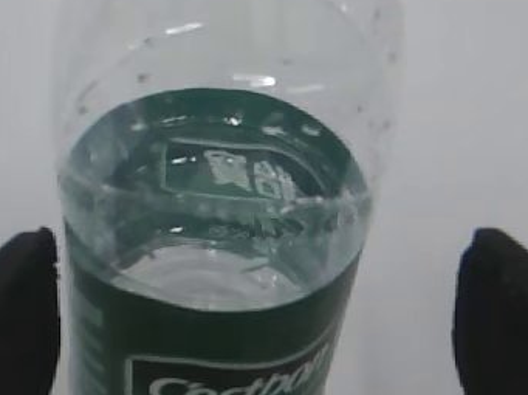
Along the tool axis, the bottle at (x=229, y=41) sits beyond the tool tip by 21 centimetres.
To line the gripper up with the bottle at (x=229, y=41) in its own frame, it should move 1 centimetre to the left and 4 centimetres down.
